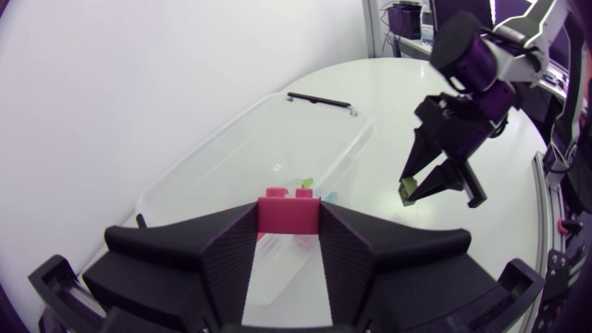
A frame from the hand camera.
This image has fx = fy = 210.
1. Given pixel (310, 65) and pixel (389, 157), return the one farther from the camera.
Pixel (310, 65).
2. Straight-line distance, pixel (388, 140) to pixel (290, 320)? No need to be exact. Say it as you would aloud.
Forty-one centimetres.
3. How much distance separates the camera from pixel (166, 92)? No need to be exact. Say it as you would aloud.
Forty-seven centimetres.
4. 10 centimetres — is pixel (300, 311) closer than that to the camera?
No.
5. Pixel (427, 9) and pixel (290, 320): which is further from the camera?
Pixel (427, 9).
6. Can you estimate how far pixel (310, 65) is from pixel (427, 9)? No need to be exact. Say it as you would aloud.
Seventy-nine centimetres.
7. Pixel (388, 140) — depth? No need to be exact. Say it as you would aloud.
Forty-four centimetres.
